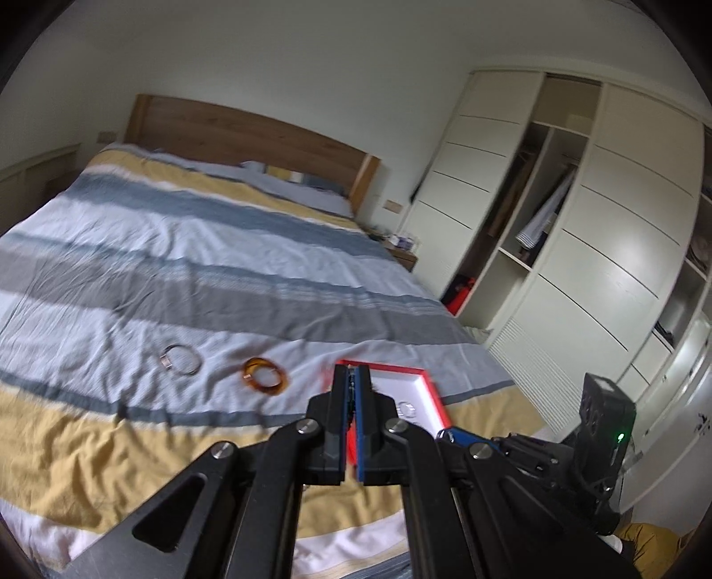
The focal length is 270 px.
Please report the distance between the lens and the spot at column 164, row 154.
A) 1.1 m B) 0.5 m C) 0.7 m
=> A
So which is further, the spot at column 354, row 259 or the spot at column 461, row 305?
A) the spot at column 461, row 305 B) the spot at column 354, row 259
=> A
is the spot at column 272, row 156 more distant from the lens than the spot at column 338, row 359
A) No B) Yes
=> B
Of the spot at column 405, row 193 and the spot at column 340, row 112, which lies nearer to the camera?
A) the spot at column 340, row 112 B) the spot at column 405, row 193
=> A
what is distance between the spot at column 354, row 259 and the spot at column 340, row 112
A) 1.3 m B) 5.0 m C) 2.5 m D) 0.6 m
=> A
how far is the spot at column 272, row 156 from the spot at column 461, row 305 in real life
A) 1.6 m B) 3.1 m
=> A
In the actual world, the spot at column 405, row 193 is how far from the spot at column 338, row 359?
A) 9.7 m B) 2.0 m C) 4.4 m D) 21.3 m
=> B
